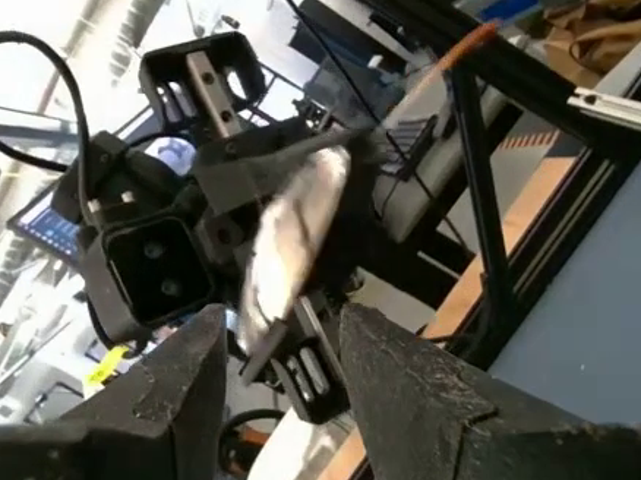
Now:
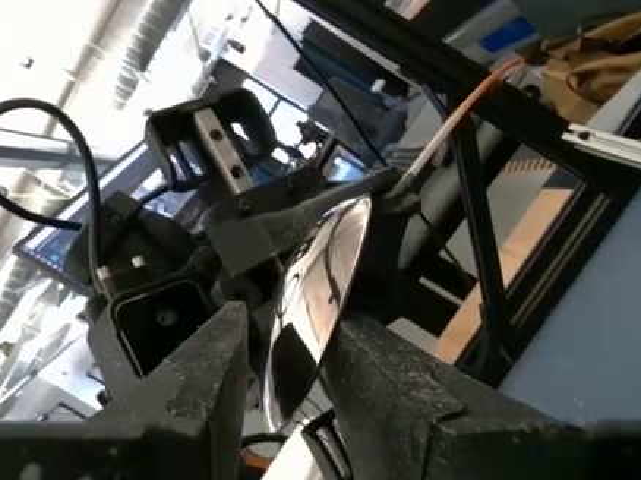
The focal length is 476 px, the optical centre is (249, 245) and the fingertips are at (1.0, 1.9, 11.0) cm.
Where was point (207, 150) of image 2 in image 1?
[198, 92]
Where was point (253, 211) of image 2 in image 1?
[239, 155]
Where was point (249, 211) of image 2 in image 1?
[235, 155]
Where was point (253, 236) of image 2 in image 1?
[238, 178]
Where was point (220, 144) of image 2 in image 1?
[211, 87]
